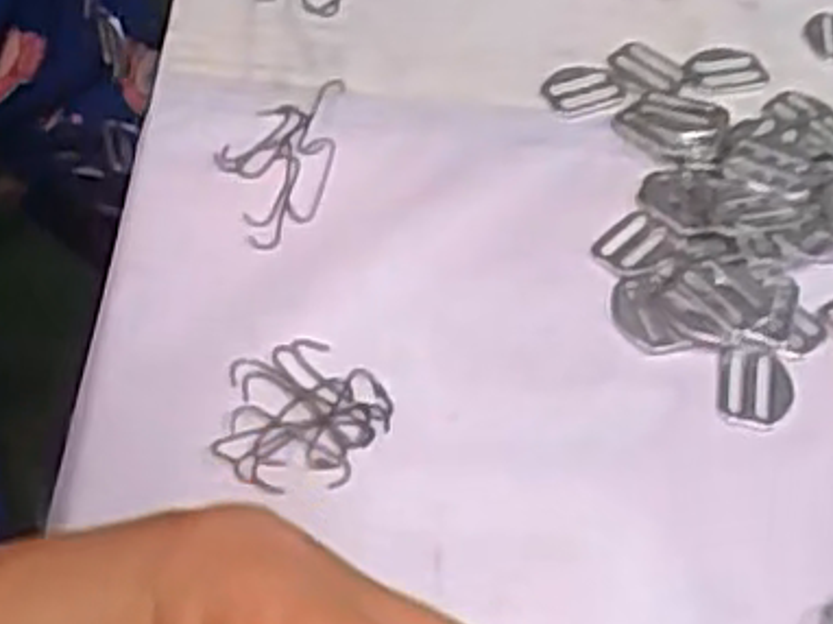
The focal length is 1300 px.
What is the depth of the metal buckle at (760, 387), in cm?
43.3
